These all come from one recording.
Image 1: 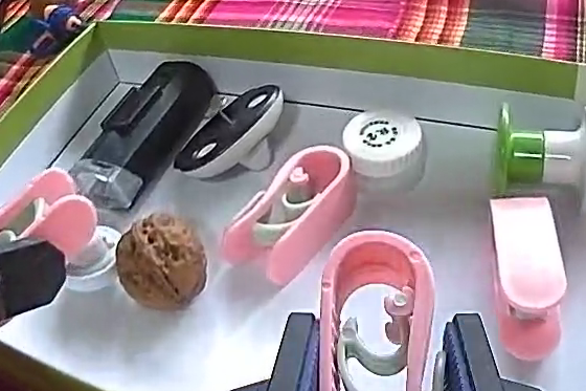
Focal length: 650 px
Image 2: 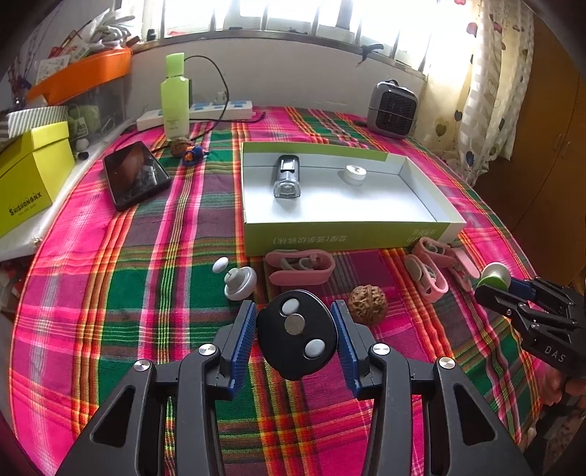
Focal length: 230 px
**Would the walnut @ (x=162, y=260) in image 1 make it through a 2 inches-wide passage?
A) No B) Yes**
B)

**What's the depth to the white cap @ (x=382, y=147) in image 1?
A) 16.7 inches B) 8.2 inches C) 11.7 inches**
B)

